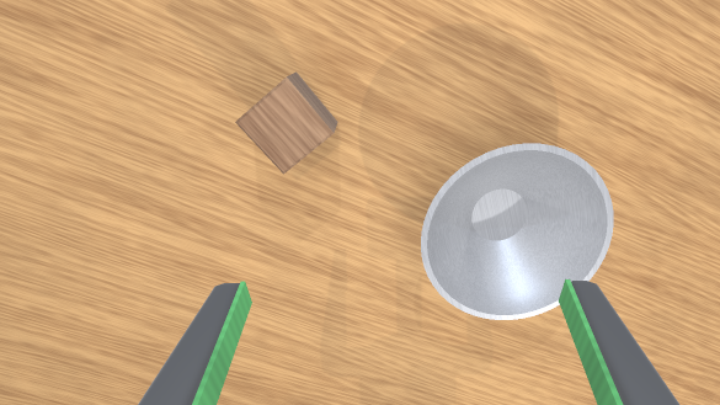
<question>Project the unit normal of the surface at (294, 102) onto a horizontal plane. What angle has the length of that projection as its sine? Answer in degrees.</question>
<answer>2 deg</answer>
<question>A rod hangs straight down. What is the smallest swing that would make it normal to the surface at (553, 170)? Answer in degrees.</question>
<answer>48 deg</answer>
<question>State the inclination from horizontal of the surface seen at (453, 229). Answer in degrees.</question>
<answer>43 deg</answer>
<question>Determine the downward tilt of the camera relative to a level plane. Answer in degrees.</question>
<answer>69 deg</answer>
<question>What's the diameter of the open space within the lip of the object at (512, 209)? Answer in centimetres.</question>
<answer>11.7 centimetres</answer>
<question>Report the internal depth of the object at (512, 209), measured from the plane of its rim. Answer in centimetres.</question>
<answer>4.1 centimetres</answer>
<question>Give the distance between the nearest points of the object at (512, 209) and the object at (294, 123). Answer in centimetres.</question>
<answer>7.1 centimetres</answer>
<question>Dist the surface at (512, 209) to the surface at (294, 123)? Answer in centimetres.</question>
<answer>16.6 centimetres</answer>
